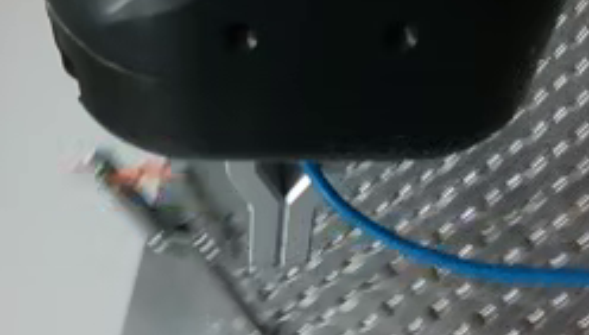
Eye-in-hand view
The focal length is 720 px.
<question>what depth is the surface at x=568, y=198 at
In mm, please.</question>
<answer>roughly 353 millimeters</answer>
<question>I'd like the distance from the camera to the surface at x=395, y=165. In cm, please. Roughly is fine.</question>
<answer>roughly 38 centimeters</answer>
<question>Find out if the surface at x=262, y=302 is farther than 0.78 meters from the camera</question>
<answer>no</answer>
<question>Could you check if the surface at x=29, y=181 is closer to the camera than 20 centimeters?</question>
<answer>no</answer>
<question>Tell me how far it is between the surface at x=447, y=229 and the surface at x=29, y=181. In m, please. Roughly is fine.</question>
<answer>roughly 0.24 meters</answer>
